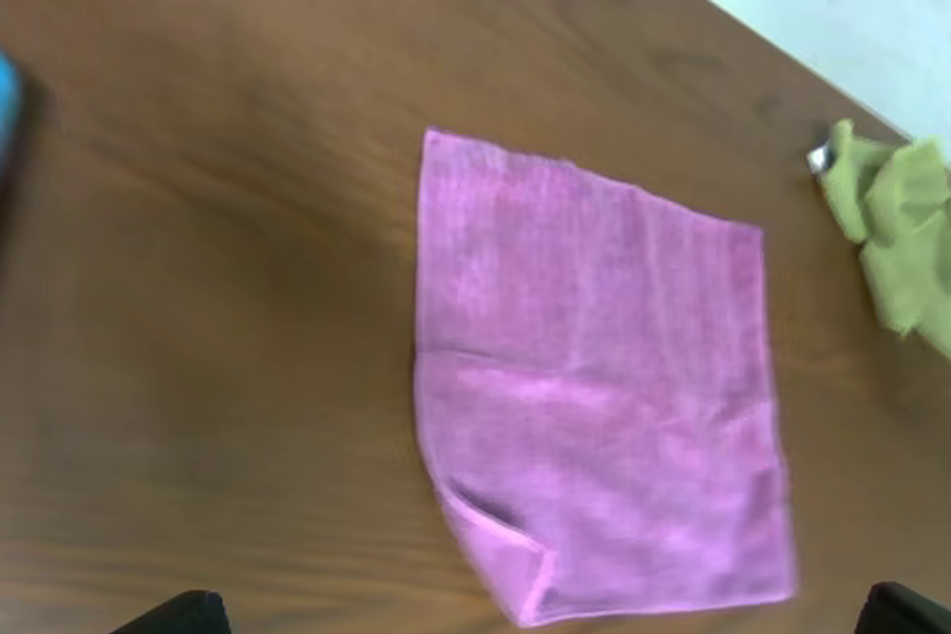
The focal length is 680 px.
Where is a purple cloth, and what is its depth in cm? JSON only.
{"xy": [597, 397], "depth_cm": 43.2}
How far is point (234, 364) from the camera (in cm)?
31.3
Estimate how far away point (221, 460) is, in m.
0.302
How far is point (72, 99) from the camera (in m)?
0.297
